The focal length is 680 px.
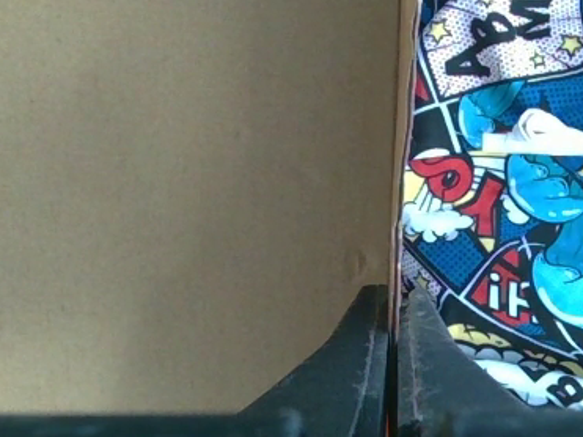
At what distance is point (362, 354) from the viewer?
102mm

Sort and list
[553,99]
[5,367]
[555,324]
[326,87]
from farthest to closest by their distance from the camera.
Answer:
1. [553,99]
2. [555,324]
3. [5,367]
4. [326,87]

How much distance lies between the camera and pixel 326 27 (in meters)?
0.156

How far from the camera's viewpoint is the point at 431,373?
0.300 ft

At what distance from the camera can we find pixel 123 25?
0.165 metres

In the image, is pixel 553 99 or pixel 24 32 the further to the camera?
pixel 553 99

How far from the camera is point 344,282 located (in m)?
0.162

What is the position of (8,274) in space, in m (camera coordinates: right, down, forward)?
(-0.067, 0.014, 0.177)

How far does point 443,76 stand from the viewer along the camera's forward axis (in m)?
0.499

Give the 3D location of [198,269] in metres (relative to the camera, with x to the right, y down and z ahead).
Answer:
(-0.022, 0.012, 0.171)

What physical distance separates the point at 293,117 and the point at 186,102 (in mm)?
25

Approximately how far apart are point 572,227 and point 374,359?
0.415 metres

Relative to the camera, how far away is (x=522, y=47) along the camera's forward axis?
0.475m

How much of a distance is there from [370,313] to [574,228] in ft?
1.290

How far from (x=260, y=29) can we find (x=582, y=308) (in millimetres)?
344

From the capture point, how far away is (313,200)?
0.163 meters

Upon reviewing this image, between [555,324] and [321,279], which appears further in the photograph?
[555,324]

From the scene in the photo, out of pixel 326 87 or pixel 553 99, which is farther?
pixel 553 99

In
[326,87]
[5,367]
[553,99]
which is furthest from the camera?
[553,99]

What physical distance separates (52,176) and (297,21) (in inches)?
2.73

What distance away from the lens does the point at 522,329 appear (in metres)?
0.452

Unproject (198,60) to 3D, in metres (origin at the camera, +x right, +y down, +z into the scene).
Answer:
(-0.021, -0.037, 0.164)
